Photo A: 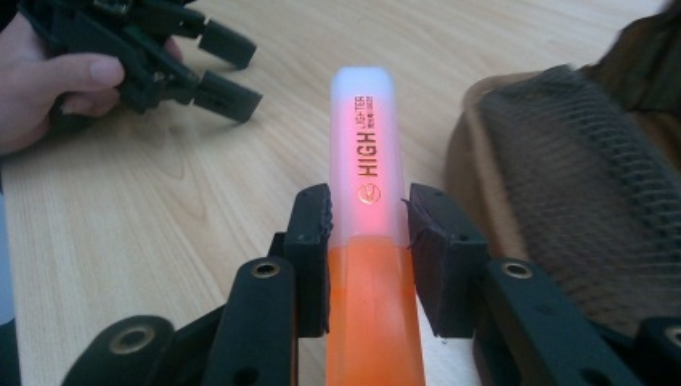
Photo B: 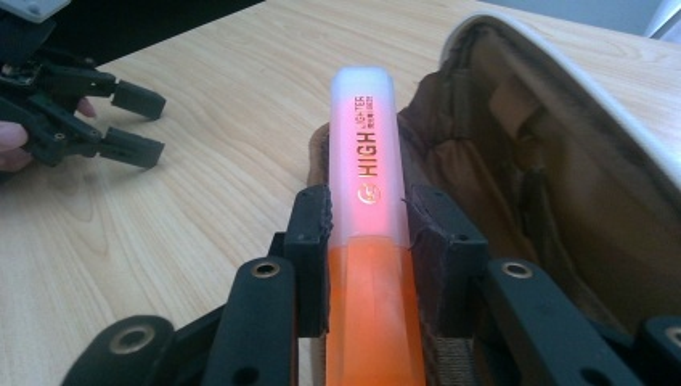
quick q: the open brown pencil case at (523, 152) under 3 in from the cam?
No

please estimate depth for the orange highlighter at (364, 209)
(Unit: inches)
3.8

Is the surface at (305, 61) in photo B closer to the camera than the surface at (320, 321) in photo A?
No

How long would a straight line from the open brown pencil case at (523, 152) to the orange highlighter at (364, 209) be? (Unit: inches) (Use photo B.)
3.5

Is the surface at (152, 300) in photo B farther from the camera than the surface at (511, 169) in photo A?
Yes

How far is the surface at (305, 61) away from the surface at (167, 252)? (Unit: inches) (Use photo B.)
10.0

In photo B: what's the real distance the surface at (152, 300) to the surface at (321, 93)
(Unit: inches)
8.9

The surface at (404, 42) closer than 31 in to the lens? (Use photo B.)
Yes

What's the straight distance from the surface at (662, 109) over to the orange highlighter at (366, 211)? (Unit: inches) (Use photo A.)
7.4

